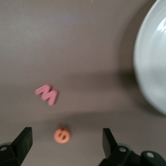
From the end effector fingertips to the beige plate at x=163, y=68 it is 16.6 centimeters.
